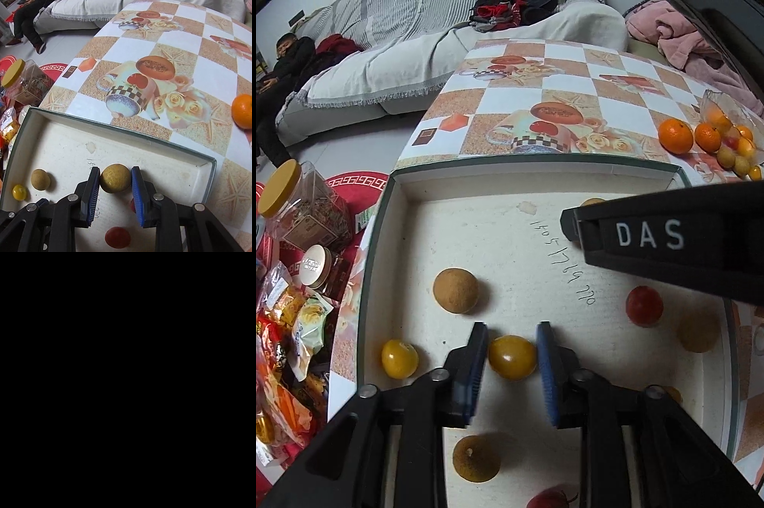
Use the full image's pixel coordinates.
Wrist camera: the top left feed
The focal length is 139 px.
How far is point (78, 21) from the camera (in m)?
0.82
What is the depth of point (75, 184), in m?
0.14
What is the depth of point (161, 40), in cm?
17.3
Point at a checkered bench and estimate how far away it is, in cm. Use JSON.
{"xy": [197, 77], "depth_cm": 14.2}
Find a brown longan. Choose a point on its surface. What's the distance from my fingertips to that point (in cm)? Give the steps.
Where the fingertips would meet: pixel (115, 174), depth ~ 12.9 cm
Brown longan: pixel (116, 178), depth ~ 10.9 cm
Ahead = object depth - fingertip depth = 10.9 - 12.9 = -2.0 cm
Right of the fingertips ~ 0.0 cm
Down from the fingertips ~ -0.3 cm
Straight-line distance = sqrt(ahead**2 + right**2 + down**2) = sqrt((-2.0)**2 + 0.0**2 + (-0.3)**2) = 2.0 cm
